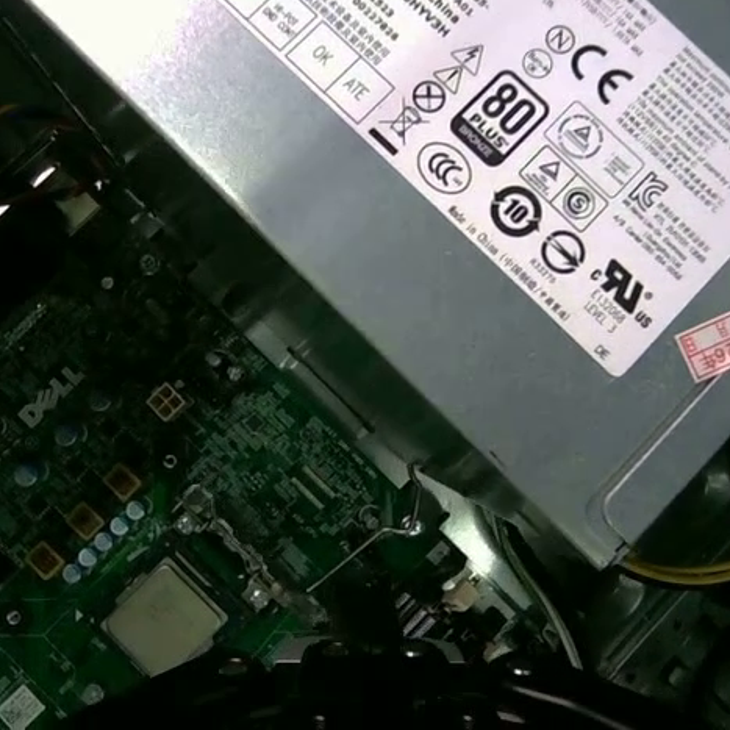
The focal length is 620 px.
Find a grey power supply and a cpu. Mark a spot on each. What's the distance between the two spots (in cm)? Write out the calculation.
Grey power supply: at (480, 214), depth ≈ 8.2 cm
Cpu: at (166, 618), depth ≈ 20.8 cm
Difference across the image ≈ 13.0 cm
Depth difference = 20.8 - 8.2 = 12.6 cm
Total distance = √(difference across the image² + depth difference²) = √(13.0² + 12.6²) = 18.1 cm
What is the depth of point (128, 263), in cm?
22.3
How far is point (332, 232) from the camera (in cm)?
8.2
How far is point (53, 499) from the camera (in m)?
0.215
